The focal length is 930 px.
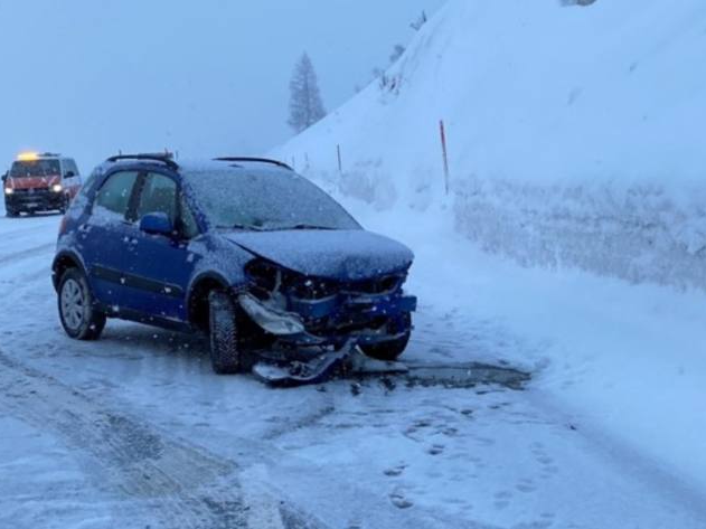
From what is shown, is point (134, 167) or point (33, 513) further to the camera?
point (134, 167)

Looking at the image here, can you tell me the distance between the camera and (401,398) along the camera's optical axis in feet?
21.6

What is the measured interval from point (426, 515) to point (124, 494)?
1519mm

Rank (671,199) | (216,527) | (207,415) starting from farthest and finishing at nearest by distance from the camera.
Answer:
(671,199)
(207,415)
(216,527)

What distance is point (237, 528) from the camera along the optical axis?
13.7ft

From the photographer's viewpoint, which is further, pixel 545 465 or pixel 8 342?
pixel 8 342

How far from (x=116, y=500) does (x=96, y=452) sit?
880mm

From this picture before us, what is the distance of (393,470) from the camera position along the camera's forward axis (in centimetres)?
500

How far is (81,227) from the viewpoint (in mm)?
8943

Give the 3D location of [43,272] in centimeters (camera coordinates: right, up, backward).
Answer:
(-496, -13, -1484)

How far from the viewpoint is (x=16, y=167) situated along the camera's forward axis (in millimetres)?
32593

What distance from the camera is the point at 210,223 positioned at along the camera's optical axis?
7.50 meters

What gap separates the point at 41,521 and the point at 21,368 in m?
3.68

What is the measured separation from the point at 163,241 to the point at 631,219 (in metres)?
4.38

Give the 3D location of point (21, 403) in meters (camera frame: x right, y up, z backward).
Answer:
(-2.34, -0.98, -6.53)

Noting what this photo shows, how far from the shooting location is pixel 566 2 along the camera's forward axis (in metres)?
20.6

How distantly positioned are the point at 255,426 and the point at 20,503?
66.3 inches

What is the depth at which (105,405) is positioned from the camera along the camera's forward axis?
6473mm

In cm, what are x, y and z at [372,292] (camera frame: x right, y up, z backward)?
(15, -22, -718)

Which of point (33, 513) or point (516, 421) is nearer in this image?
point (33, 513)

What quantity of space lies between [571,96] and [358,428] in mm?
9898

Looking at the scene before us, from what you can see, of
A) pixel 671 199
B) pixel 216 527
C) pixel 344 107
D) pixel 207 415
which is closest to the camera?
pixel 216 527

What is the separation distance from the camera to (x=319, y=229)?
7828 millimetres
